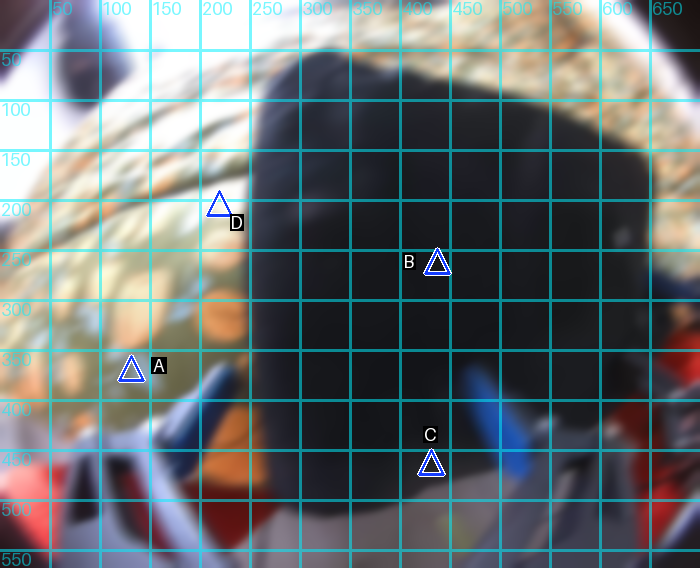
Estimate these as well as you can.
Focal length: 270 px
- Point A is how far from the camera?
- 10.6 cm
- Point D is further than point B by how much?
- 5.1 cm
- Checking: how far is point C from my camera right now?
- 8.8 cm
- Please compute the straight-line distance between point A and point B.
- 16.1 cm
